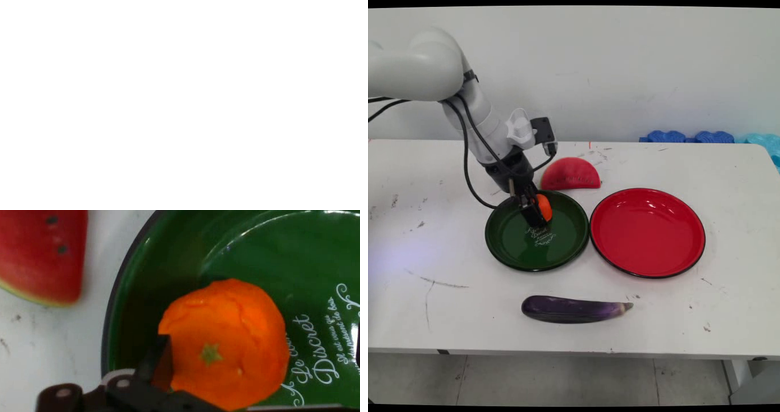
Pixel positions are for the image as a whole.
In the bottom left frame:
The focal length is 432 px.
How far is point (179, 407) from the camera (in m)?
0.114
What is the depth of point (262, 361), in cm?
17.9
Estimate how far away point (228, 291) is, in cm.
18.9
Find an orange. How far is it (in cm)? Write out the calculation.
Position in the image: (223, 343)
Opposite edges: (161, 319), (288, 364)
Size in pixels = √((288 - 161)² + (364 - 319)²) = 135 px
True size ≈ 5.9 cm
Distance = focal length · true size / size in pixels = 432 · 5.9 / 135 = 18.9 cm
